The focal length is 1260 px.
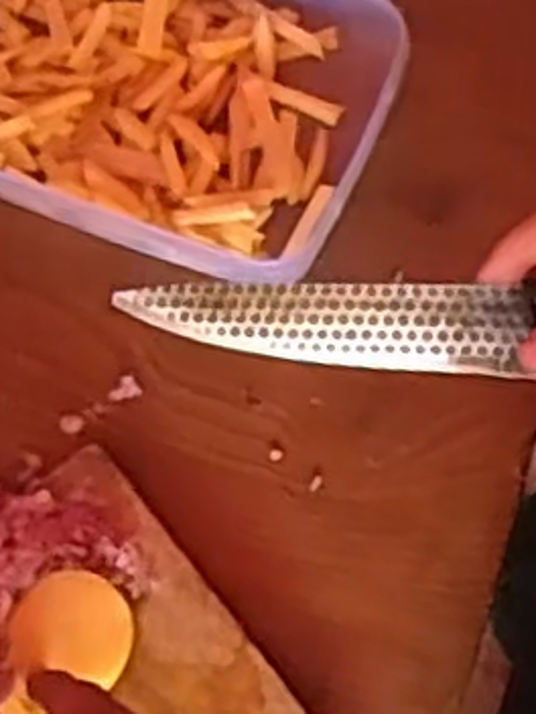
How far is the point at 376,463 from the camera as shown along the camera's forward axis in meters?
0.676

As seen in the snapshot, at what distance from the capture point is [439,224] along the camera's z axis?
0.730 meters

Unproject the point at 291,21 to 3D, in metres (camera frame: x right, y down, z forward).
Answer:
(0.014, -0.208, 0.767)

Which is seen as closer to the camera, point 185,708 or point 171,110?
point 185,708

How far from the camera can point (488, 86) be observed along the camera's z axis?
748 mm

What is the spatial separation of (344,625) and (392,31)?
35.1 cm

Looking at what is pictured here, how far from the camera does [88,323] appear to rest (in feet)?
2.357

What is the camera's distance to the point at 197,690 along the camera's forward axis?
2.070 feet

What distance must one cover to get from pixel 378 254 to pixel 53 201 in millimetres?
187

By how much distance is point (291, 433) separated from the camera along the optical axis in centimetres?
68.1

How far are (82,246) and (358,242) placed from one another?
159mm

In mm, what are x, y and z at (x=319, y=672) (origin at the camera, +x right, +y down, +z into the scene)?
(27, 158, 647)

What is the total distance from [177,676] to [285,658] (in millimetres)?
55

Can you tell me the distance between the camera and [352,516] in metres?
0.670

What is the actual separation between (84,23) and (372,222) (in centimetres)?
22.1

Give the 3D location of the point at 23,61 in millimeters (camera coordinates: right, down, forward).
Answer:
(-148, -180, 767)

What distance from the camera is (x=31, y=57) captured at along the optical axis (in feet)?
2.528

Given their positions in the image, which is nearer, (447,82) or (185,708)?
(185,708)

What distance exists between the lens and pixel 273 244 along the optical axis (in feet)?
2.335

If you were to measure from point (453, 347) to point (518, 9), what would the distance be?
0.339 m
